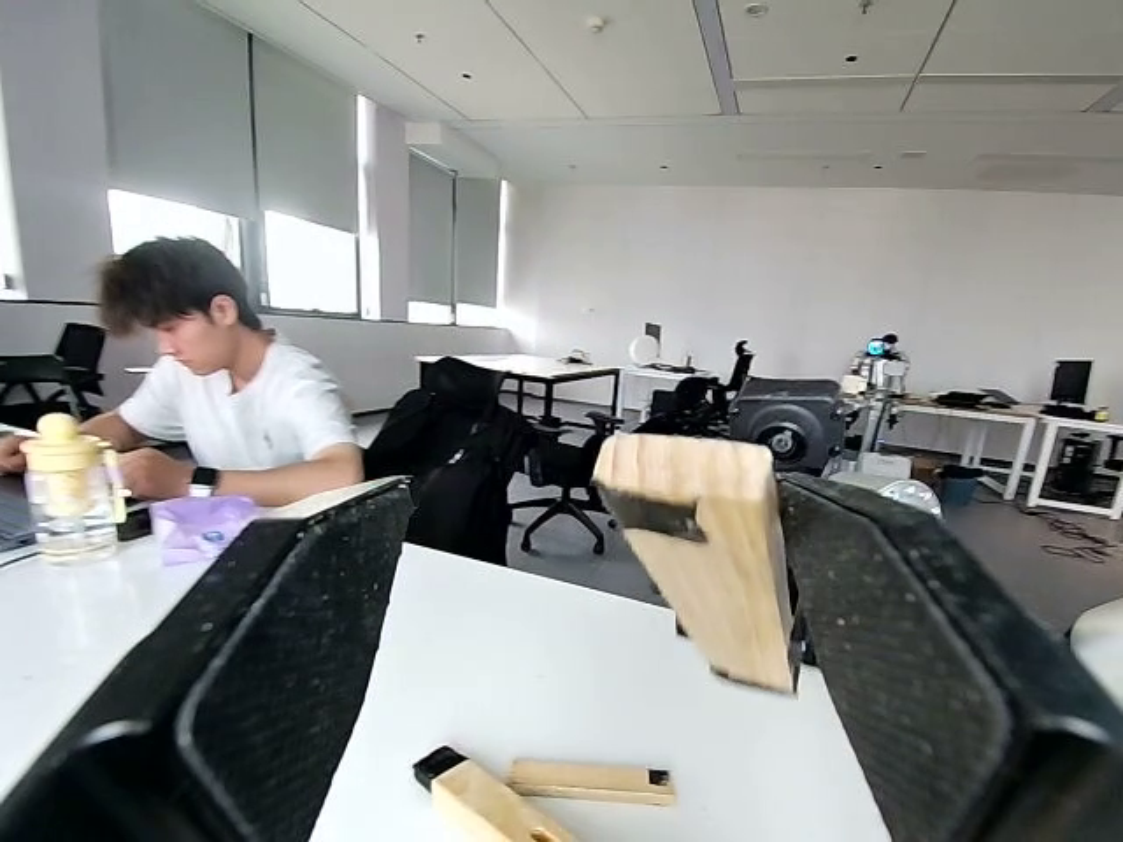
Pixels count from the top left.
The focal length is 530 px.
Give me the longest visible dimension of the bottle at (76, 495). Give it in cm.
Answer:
Roughly 18.2cm
